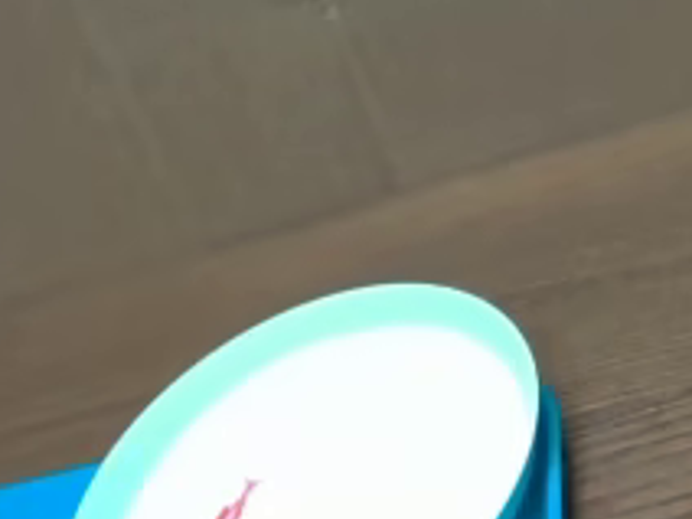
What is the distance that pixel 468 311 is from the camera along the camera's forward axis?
0.429 meters

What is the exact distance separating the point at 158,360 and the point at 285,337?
0.140 meters

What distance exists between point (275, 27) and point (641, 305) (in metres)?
0.295

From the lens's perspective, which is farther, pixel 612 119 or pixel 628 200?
pixel 612 119

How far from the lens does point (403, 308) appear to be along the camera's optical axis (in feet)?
1.496

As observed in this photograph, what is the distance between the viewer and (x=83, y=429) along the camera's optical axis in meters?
0.565

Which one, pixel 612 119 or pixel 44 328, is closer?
pixel 612 119

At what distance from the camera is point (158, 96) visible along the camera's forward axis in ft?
2.204

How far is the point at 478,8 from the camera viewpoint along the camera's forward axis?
60.1cm

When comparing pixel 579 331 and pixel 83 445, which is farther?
pixel 83 445

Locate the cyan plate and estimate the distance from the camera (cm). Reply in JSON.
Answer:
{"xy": [308, 491], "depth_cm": 41.6}

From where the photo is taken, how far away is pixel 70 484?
49.6 centimetres

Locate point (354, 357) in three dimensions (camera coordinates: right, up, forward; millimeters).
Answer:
(5, -41, 461)

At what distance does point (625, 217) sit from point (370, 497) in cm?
21.1

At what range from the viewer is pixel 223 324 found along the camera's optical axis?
60.3cm

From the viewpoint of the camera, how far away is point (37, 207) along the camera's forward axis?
0.728 m

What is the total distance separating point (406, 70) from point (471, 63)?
0.040m

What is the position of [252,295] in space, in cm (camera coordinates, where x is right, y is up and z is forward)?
(-5.0, -1.9, 61.9)
